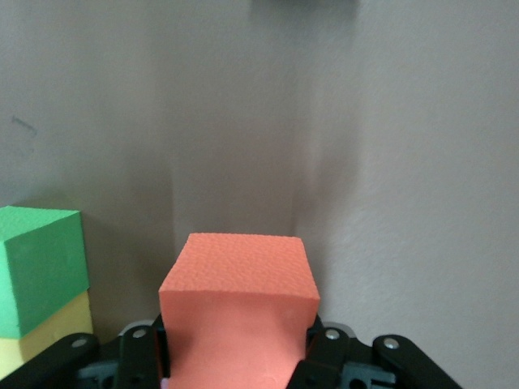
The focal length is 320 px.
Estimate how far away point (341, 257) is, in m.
0.203
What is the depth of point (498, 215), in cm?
18.4
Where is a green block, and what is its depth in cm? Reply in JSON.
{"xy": [44, 273], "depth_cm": 19.6}
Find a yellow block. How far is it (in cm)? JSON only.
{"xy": [73, 319], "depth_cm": 22.5}
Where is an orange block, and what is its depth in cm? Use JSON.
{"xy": [238, 295], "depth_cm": 11.5}
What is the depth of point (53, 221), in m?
0.202
